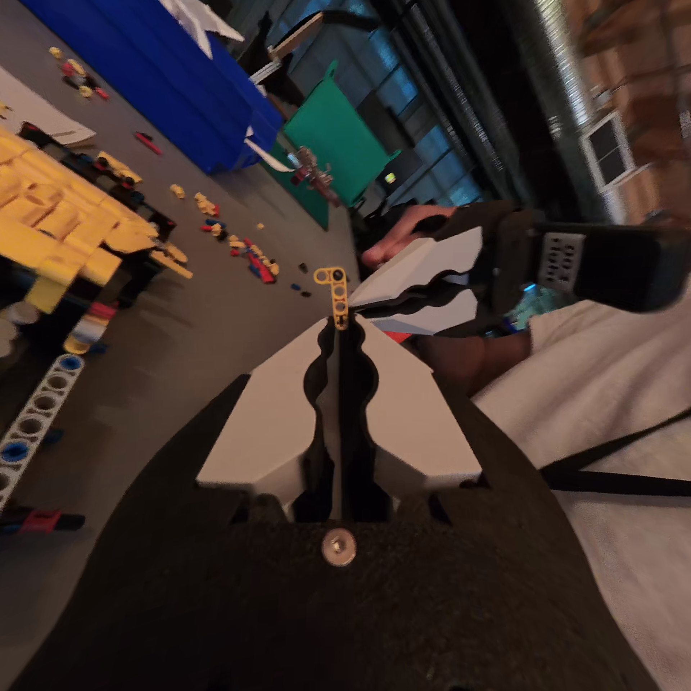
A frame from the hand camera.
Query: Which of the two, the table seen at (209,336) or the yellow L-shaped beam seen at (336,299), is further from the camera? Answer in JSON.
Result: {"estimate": "table"}
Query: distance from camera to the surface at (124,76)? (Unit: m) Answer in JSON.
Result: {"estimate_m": 0.319}
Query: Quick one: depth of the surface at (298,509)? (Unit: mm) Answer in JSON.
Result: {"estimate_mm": 185}
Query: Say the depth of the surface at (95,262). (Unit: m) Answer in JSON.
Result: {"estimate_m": 0.103}
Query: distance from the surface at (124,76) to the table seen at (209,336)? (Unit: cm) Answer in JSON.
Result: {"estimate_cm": 33.8}
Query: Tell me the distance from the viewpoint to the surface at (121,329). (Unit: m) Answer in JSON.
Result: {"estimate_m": 0.167}
